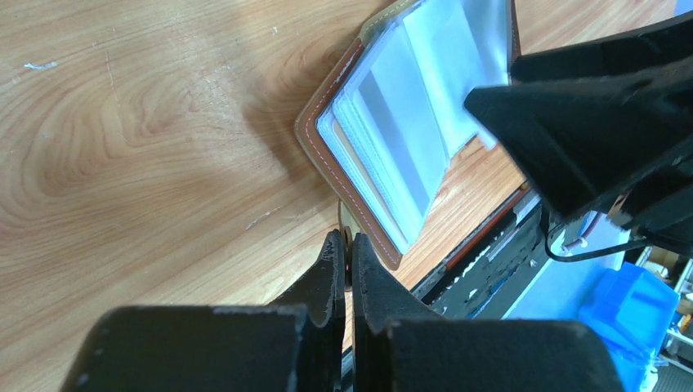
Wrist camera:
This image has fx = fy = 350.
Q1. Which is further off, the spot at pixel (248, 323) or the spot at pixel (511, 175)?
A1. the spot at pixel (511, 175)

Q2. What's the camera depth reading for the spot at pixel (672, 375)? I need it in inches.
A2. 133.3in

Q3. Give the depth of the spot at pixel (78, 257) relative to the camera. I need it in inches.
A3. 4.6in

Q4. What's the distance to the spot at pixel (43, 300) from the camera position? I need it in inches.
A4. 4.5in

